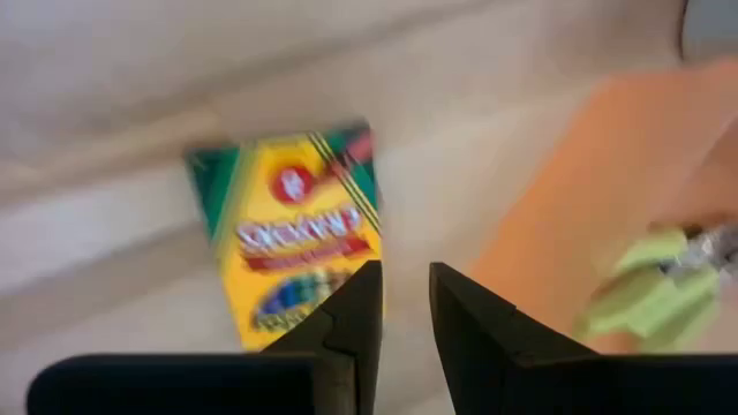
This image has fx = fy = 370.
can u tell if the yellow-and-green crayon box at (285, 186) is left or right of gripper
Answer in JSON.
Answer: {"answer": "left"}
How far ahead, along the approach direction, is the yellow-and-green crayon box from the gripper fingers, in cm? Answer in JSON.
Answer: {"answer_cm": 4.9}
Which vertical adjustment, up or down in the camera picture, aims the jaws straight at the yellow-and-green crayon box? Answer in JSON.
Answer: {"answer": "up"}
